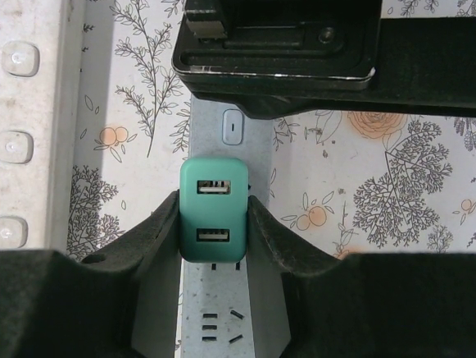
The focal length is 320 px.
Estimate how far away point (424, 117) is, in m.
0.205
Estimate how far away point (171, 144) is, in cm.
19.1
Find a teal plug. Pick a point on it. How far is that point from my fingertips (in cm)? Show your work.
Where the fingertips would meet: pixel (214, 201), depth ≈ 14.9 cm
Teal plug: pixel (214, 183), depth ≈ 12.0 cm
Forward = object depth − fingertip depth = 12.0 − 14.9 = -2.9 cm
Right of the fingertips ≈ 0.0 cm
Down from the fingertips ≈ -1.0 cm
Distance = √(forward² + right² + down²) = √((-2.9)² + 0.0² + (-1.0)²) = 3.1 cm
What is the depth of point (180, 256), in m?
0.077
